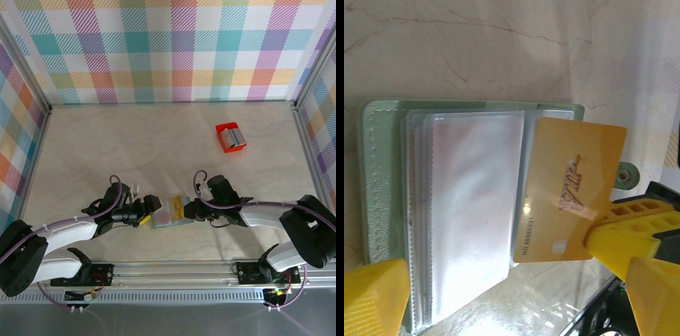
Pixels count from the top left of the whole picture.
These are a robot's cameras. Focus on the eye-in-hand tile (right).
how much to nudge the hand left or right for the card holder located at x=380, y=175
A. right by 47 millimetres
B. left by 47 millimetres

B

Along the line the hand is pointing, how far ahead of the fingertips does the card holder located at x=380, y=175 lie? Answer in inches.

0.6 inches

